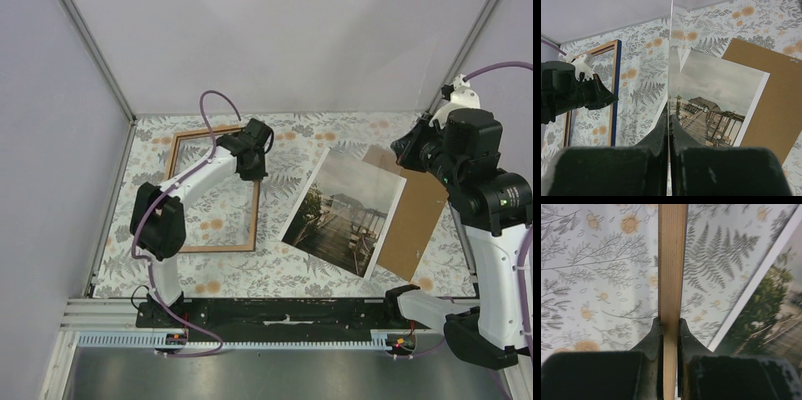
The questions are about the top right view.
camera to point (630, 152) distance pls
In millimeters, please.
approximately 34 millimeters

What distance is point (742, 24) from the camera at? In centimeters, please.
approximately 57 centimeters

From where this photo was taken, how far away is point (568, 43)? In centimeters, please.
approximately 87 centimeters

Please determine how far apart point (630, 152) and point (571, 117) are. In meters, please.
approximately 0.81 meters

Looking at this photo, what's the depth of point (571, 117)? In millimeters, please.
approximately 712 millimeters

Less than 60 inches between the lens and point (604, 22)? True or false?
true

